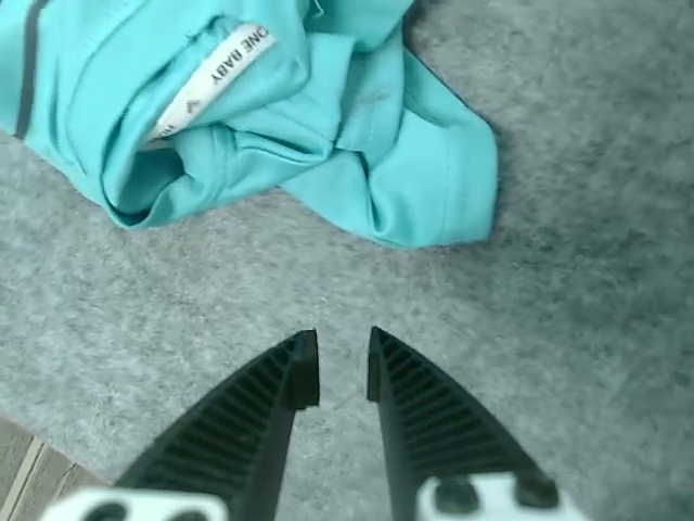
Say the depth of the surface at (169, 72). Answer in centimetres. Reply in plain English.
Estimated at 16 cm.
Say the depth of the surface at (209, 210). Answer in centimetres. Reply in plain English.
Estimated at 21 cm.
Say the depth of the surface at (210, 46). Answer in centimetres. Reply in plain English.
Estimated at 15 cm.
Say the depth of the surface at (63, 123). Answer in centimetres. Reply in plain English.
Estimated at 17 cm.
Say the depth of the surface at (209, 165). Answer in centimetres. Reply in plain English.
Estimated at 18 cm.
Say the depth of the surface at (478, 302). Answer in centimetres. Reply in plain English.
Estimated at 20 cm.
How much distance lies between the surface at (209, 210) and the surface at (63, 123), point to point in centimetres? Reply in plain English.
It comes to 6 cm.
